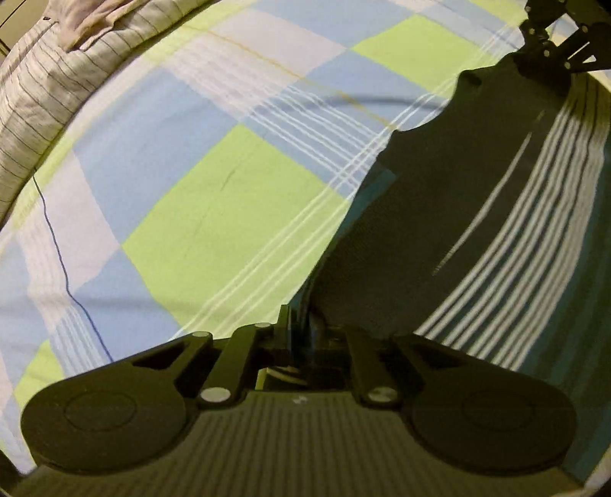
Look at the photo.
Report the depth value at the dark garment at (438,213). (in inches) approximately 6.6 inches
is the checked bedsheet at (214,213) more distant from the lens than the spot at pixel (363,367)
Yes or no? yes
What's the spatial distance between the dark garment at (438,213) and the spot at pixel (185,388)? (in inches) approximately 6.6 inches
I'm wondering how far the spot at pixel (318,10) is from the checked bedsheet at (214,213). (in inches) approximately 10.7 inches
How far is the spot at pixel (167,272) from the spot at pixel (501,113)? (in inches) approximately 11.5 inches
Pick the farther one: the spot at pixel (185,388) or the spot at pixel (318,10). the spot at pixel (318,10)
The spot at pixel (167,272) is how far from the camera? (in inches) approximately 7.1 inches
